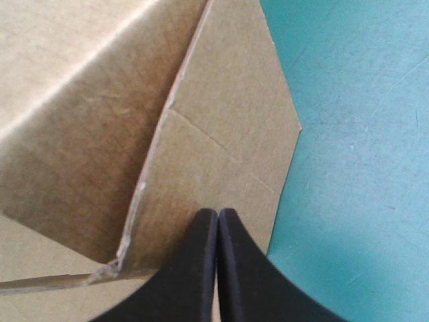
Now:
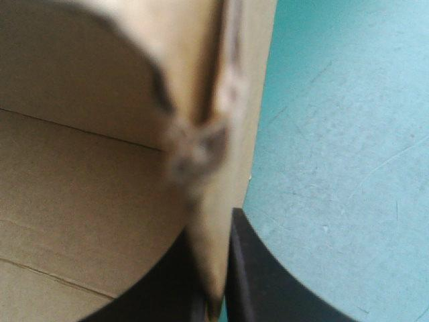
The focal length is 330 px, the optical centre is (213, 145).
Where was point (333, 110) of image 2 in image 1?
[350, 38]
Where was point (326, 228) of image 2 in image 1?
[352, 146]
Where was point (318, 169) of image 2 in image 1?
[340, 97]
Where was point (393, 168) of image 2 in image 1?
[412, 80]
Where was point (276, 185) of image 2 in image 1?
[305, 119]
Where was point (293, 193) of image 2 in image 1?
[321, 123]
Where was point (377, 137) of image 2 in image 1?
[395, 55]
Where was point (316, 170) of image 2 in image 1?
[338, 99]
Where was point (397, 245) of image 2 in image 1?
[418, 149]
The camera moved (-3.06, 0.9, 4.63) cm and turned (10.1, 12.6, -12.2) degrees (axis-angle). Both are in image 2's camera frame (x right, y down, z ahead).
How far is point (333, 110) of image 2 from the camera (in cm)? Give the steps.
Match in image 1: (350, 38)
Lens distortion: small
With the camera's turn undone = (350, 38) rotated by (-10.1, -12.6, 12.2) degrees = (280, 125)
Parallax in x = 280 - 333 = -53 px
Pixels from centre = 280 - 213 = 67 px
Depth = (focal length · move right - pixels from centre · move ahead) / parallax = (330 · (-3.06) - 67 · 4.63) / (-53) = (-1009.8 - 310.21) / (-53) = -1320.01 / (-53) = 24.9 cm
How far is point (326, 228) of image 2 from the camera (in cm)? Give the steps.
Match in image 1: (352, 146)
Lens distortion: small
With the camera's turn undone = (352, 146) rotated by (-10.1, -12.6, 12.2) degrees = (266, 224)
Parallax in x = 266 - 326 = -60 px
Pixels from centre = 266 - 213 = 53 px
Depth = (focal length · move right - pixels from centre · move ahead) / parallax = (330 · (-3.06) - 53 · 4.63) / (-60) = (-1009.8 - 245.39) / (-60) = -1255.19 / (-60) = 20.9 cm
